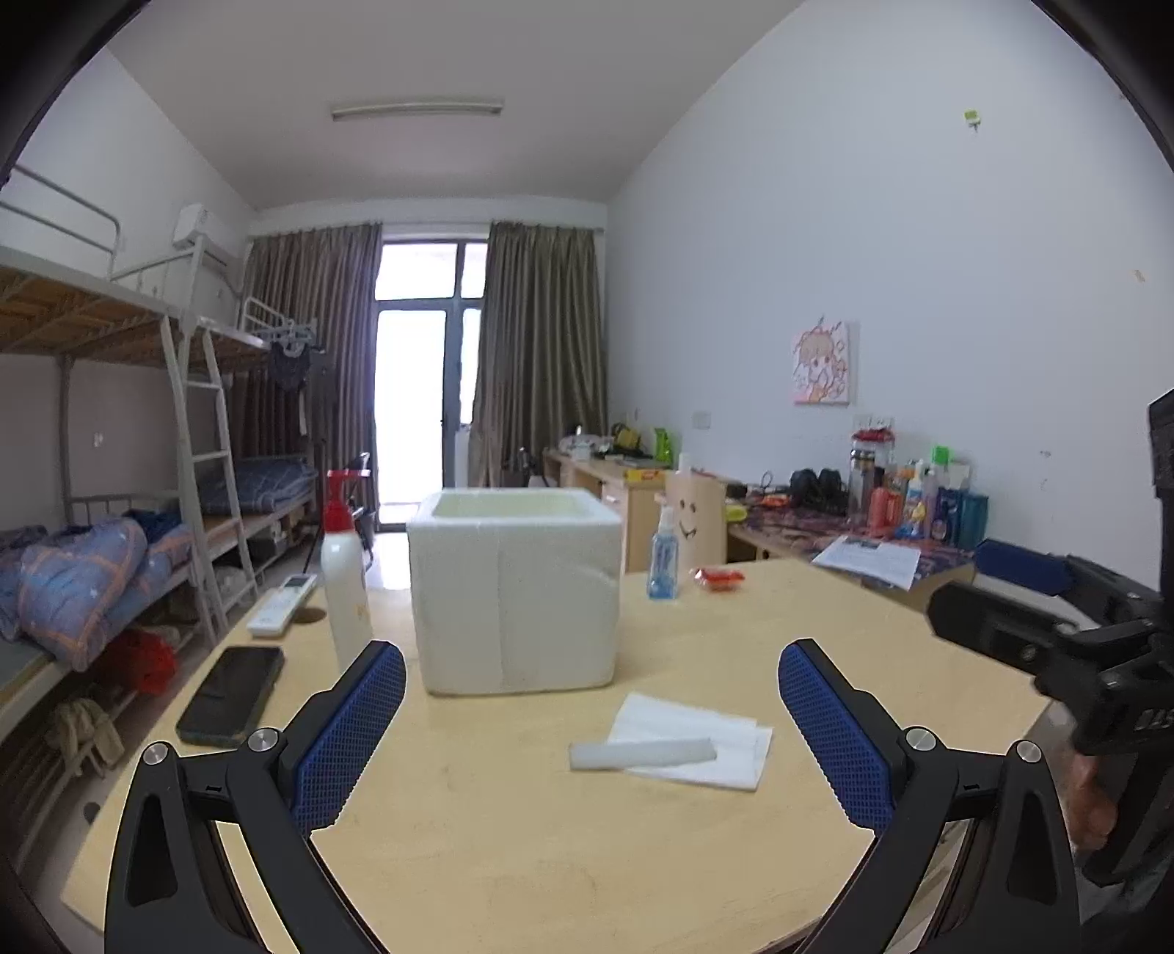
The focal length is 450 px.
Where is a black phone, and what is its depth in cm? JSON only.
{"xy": [231, 694], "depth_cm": 28.8}
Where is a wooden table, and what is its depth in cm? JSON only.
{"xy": [514, 844], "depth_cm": 21.8}
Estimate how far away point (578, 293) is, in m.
3.672
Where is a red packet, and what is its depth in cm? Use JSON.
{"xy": [717, 579], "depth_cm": 65.3}
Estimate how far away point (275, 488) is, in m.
2.579
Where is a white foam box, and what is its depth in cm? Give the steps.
Pixel: (514, 588)
Edge pixels: (411, 592), (619, 592)
Size in pixels = 619 - 411 = 208 px
Actual size: about 17.5 cm
Depth = focal length * actual size / size in pixels = 450 * 17.5 / 208 = 37.9 cm
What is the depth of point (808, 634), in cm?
50.7
